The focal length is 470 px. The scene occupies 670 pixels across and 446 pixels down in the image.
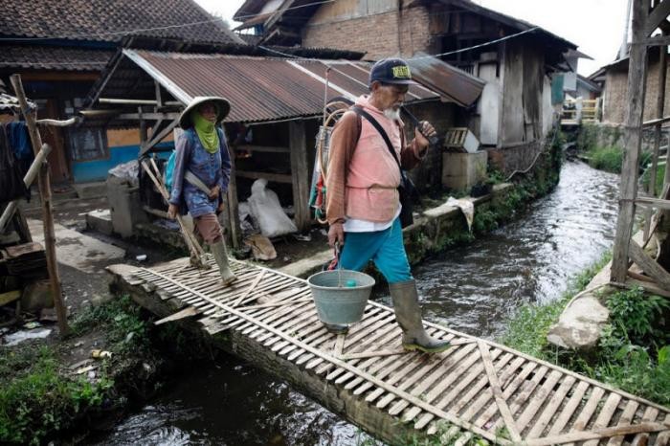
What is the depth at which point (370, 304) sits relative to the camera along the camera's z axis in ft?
15.8

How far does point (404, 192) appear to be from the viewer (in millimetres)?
3688

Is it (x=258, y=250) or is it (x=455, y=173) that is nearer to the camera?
(x=258, y=250)

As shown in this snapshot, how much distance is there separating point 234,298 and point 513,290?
4.87m

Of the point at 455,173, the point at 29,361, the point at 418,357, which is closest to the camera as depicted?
the point at 418,357

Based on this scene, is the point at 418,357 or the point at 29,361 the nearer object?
the point at 418,357

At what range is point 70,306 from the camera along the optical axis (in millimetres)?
6207

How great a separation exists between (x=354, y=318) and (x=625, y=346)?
2.26m

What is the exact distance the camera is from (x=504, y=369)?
361 cm

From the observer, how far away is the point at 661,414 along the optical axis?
2996mm

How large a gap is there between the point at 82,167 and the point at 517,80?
12.9 metres

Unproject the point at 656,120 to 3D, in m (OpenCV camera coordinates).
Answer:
(3.46, -1.11, 5.05)

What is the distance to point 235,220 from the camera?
769cm

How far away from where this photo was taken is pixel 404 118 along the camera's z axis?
10977 mm

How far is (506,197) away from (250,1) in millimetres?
10426

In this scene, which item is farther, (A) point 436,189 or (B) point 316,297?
(A) point 436,189

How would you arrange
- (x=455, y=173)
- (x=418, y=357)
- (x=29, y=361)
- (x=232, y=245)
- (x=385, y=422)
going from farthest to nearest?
(x=455, y=173), (x=232, y=245), (x=29, y=361), (x=418, y=357), (x=385, y=422)

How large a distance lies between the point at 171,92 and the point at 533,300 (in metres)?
6.31

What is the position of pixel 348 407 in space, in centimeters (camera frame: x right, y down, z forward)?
(10, 133, 338)

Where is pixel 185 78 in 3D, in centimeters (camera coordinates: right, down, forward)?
(-229, -222, 716)

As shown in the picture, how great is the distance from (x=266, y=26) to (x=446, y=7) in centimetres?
587

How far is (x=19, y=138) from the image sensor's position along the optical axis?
19.1 ft

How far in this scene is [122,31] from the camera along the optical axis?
45.3 feet
